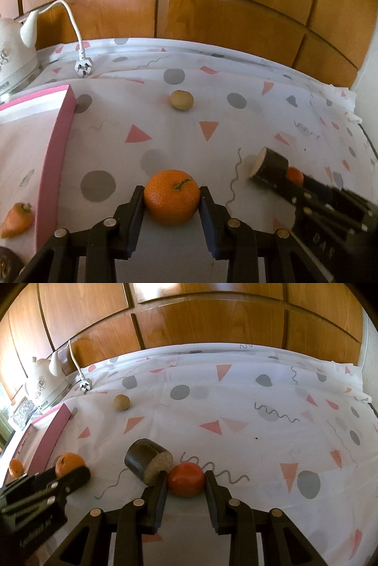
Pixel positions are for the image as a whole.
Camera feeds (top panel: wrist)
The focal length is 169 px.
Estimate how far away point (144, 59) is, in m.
0.289
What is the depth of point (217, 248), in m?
0.064
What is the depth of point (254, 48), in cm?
33.1
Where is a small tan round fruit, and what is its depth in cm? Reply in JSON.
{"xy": [182, 100], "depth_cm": 19.2}
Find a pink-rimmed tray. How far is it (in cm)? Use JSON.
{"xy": [55, 158], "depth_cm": 12.0}
